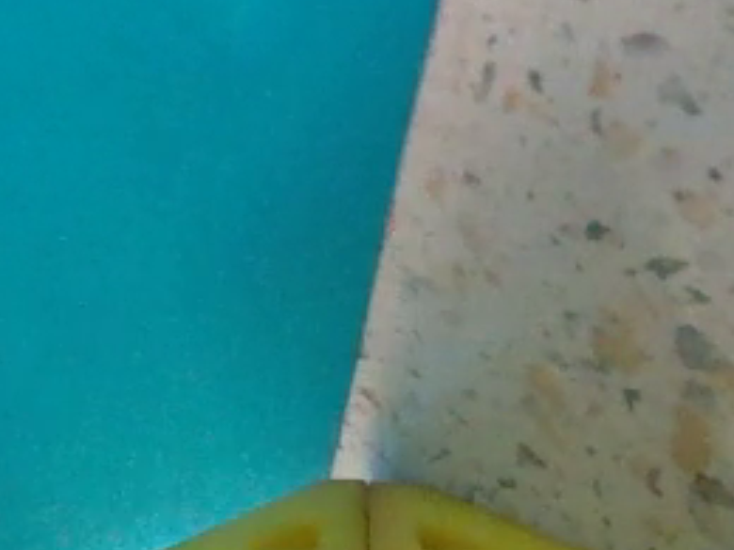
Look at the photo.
How far into the scene is pixel [368, 269], counting from the camera (centimetres)? Just the number.
8.3
Please give distance of pixel [645, 478] from pixel [495, 77]. Give it in centimetres. Just the number.
2.7
Depth estimate for pixel [495, 77], please. Give it in centimetres. Just the number.
6.6
What's the length of the vector from pixel [441, 306] to pixel [523, 167] (centimetres)? Just the number.
1.5
